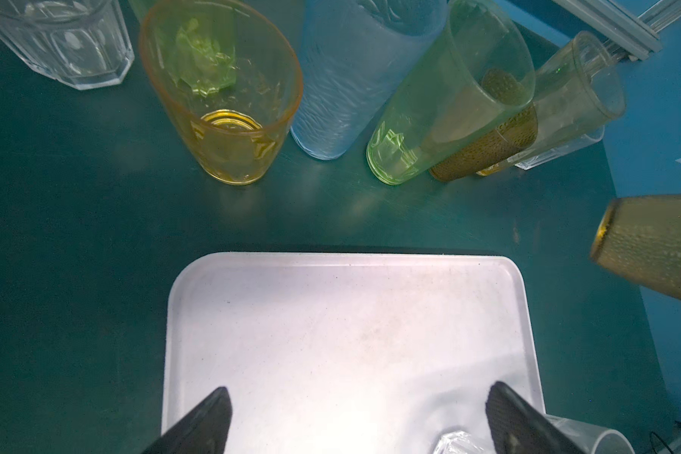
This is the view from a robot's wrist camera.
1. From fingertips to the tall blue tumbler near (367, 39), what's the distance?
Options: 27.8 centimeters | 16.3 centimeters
16.3 centimeters
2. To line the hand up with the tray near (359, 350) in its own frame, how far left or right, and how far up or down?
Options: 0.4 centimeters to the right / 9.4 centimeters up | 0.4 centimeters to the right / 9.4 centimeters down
0.4 centimeters to the right / 9.4 centimeters down
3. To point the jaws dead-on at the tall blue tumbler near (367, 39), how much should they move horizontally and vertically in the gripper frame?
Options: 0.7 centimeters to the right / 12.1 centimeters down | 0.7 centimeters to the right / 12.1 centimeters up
0.7 centimeters to the right / 12.1 centimeters up
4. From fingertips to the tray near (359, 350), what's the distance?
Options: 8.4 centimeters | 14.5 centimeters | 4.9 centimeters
14.5 centimeters
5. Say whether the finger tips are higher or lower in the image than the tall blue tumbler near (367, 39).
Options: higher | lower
lower
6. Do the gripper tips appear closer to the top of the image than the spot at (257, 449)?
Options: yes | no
yes
